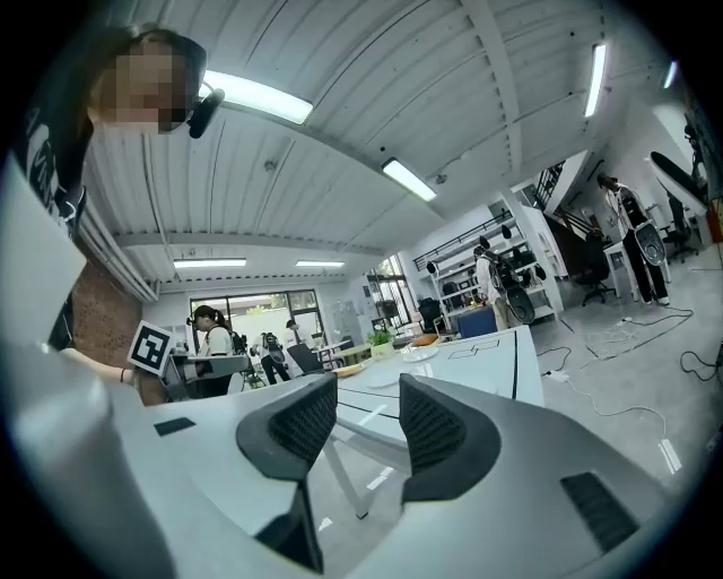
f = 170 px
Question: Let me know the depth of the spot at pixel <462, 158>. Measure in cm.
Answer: 177cm

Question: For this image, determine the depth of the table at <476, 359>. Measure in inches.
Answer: 18in

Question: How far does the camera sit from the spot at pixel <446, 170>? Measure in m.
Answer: 2.28m

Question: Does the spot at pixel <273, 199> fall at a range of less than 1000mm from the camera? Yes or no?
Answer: no

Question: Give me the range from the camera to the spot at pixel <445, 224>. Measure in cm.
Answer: 382cm

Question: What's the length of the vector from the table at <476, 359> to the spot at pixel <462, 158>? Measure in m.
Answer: 2.60m

